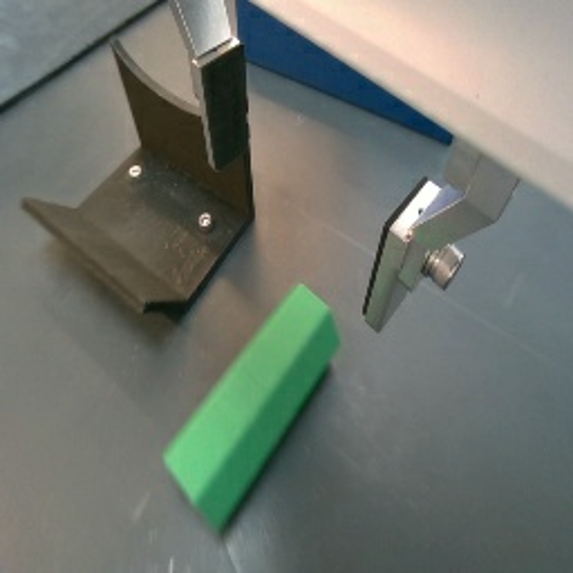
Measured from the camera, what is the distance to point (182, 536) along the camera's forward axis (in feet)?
0.583

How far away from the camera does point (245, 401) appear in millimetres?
171

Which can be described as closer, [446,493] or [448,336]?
[446,493]

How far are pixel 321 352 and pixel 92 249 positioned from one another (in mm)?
151

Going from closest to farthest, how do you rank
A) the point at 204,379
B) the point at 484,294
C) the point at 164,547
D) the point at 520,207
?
1. the point at 164,547
2. the point at 204,379
3. the point at 484,294
4. the point at 520,207

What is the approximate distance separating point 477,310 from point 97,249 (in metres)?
0.254

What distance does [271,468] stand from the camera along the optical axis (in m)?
0.192

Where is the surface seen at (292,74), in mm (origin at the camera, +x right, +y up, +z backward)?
(12, 162, -355)

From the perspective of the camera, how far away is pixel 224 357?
8.73 inches

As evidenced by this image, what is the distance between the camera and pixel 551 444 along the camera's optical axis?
19.5 cm

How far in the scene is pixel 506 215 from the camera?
271 millimetres

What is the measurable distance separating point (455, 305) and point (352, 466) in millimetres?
112

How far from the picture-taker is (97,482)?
0.190 m

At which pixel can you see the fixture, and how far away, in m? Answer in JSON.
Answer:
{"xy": [160, 191], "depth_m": 0.278}

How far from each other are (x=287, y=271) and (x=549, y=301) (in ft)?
0.591

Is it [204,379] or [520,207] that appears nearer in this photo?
[204,379]

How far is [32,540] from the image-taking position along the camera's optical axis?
178 millimetres

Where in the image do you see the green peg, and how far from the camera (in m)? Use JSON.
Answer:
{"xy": [254, 408], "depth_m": 0.169}

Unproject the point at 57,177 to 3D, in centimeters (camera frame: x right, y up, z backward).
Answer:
(-19.3, 7.0, -29.9)
